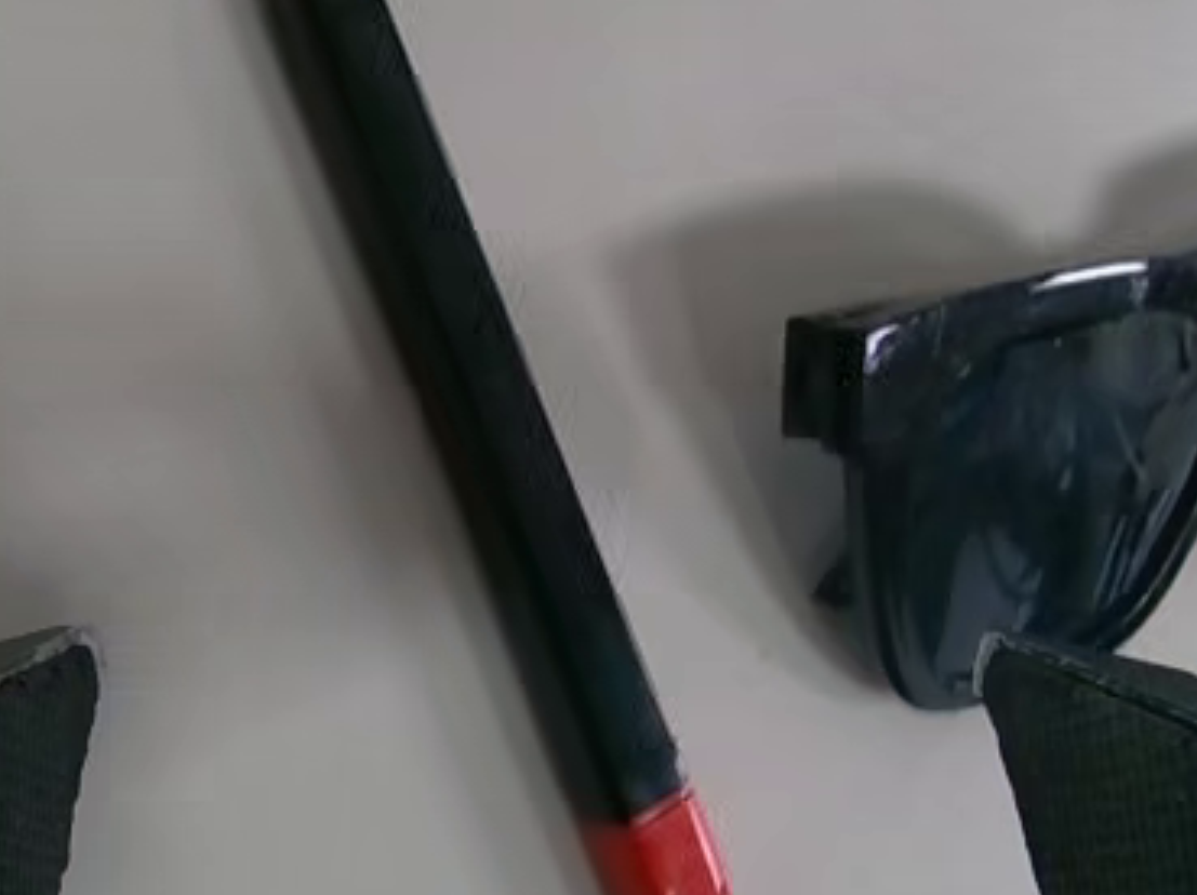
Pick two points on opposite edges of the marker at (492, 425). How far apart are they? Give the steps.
Real span ≈ 1.2 cm
Edge pixels: (435, 448), (544, 406)
Apparent span = √((544 - 435)² + (448 - 406)²) = 117 px
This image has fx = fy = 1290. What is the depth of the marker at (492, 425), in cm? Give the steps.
Distance = focal length × real span / apparent span = 1290 × 1.2 / 117 = 13.2 cm
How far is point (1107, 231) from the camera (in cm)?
18.2
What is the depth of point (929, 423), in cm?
13.8
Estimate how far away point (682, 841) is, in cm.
13.6
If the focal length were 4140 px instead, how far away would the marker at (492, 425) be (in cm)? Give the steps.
Distance = focal length × real span / apparent span = 4140 × 1.2 / 117 = 42.5 cm
